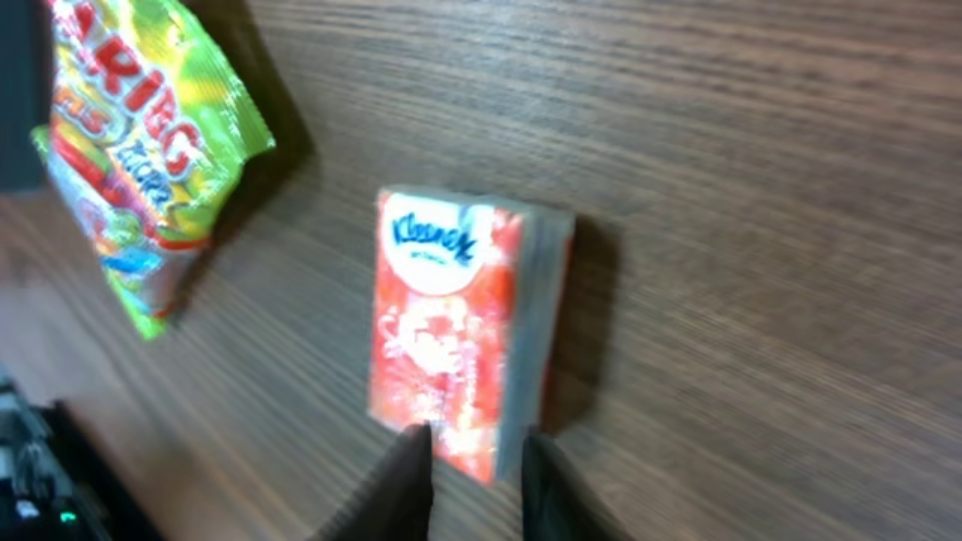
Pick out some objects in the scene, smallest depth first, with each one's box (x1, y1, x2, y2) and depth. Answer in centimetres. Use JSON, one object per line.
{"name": "red Kleenex tissue pack", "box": [370, 186, 574, 482], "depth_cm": 11.4}
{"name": "green candy bag", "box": [32, 0, 275, 340], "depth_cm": 19.9}

